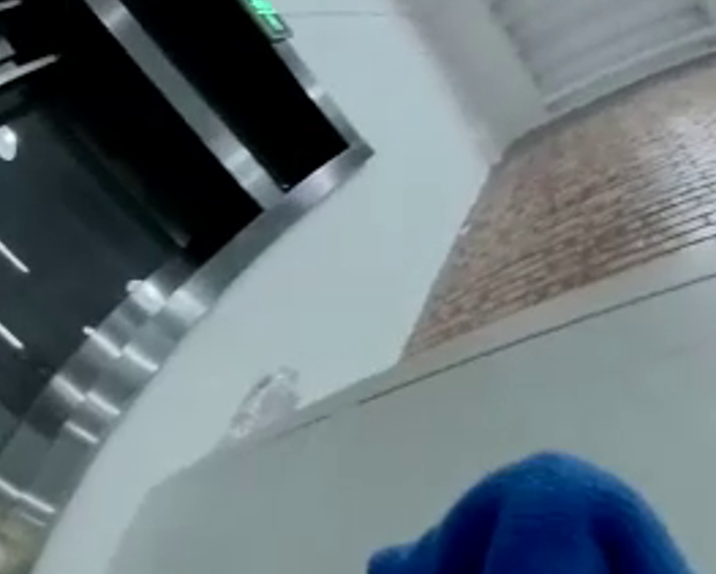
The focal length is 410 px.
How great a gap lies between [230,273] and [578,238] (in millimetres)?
990

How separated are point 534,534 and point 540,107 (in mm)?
4272

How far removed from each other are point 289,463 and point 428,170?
6.997ft

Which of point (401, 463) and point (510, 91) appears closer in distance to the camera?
point (401, 463)

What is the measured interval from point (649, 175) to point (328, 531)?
155.6 cm

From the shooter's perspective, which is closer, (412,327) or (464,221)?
(412,327)

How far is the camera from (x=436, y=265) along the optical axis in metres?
1.888

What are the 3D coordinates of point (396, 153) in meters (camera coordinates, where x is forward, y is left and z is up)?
(2.087, -0.156, 0.634)

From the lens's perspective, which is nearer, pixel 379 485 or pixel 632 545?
pixel 632 545

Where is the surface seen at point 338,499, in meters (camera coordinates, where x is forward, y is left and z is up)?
(0.221, 0.017, -0.116)

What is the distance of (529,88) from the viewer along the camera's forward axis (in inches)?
143.57

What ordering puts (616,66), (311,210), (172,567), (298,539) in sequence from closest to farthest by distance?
(298,539), (172,567), (311,210), (616,66)

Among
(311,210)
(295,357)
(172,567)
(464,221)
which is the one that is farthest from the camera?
(464,221)

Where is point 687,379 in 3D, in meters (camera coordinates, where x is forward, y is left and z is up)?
(0.113, -0.115, -0.026)

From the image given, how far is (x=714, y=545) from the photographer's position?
6.4cm

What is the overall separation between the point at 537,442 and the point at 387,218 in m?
1.668

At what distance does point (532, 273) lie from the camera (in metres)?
1.229

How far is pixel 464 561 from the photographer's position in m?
0.079

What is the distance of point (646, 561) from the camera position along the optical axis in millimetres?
56

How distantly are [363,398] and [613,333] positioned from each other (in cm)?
18.7

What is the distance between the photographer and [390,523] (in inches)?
6.77

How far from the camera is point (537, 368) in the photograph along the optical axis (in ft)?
0.599

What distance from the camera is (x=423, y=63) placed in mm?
2999
